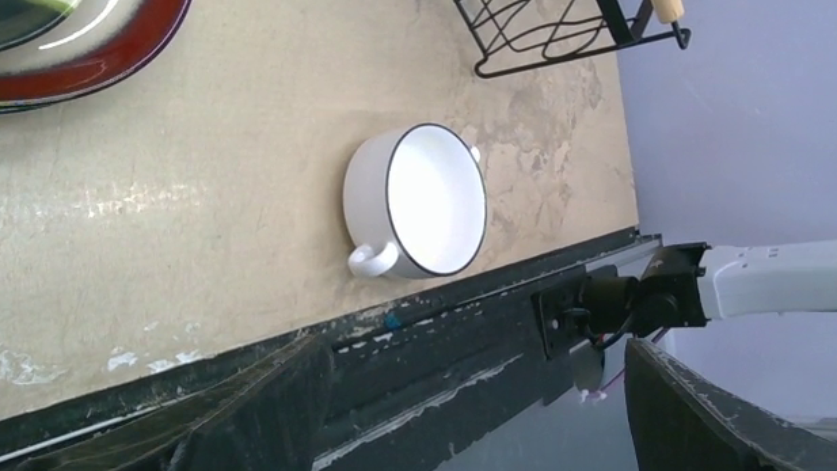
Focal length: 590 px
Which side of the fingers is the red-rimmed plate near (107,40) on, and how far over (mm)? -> 171 millimeters left
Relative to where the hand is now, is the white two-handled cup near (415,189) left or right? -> Left
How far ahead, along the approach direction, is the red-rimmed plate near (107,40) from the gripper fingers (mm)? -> 162 millimeters
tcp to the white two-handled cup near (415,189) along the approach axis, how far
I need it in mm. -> 252 millimeters
